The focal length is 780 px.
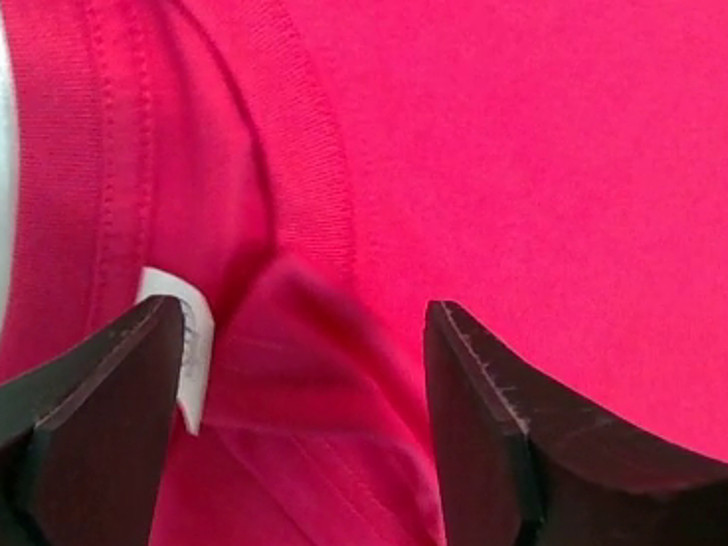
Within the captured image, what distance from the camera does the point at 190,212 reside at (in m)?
0.167

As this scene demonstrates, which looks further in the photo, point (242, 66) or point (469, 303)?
point (469, 303)

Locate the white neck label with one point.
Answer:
(190, 335)

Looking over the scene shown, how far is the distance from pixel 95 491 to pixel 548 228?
137 mm

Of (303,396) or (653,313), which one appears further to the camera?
(653,313)

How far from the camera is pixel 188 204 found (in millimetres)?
166

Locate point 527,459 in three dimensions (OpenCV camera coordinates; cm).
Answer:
(1.6, 1.8, 7.7)

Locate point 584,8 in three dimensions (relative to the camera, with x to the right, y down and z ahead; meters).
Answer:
(0.053, -0.063, 0.184)

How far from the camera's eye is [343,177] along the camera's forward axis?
17.8cm

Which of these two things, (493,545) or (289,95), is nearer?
(493,545)

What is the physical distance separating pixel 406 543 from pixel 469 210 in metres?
0.082

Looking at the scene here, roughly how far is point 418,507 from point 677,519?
0.508 feet

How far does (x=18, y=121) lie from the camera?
0.150 m

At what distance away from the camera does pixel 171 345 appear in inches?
5.57

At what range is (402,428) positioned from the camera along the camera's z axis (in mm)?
183

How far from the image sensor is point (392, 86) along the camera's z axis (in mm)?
176

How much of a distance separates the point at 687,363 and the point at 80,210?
174 mm

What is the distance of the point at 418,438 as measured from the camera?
0.612 ft
